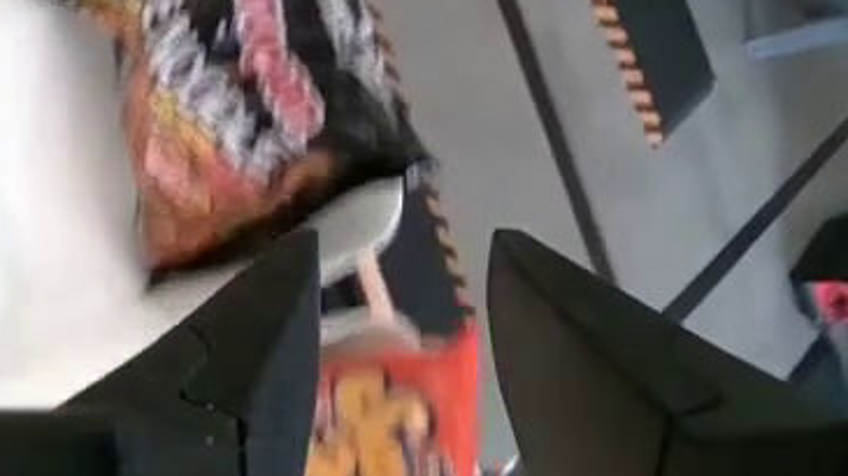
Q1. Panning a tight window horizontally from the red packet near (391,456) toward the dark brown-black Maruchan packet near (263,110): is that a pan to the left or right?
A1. Left.

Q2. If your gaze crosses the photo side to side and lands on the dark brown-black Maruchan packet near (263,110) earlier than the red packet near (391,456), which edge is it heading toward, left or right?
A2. Right.

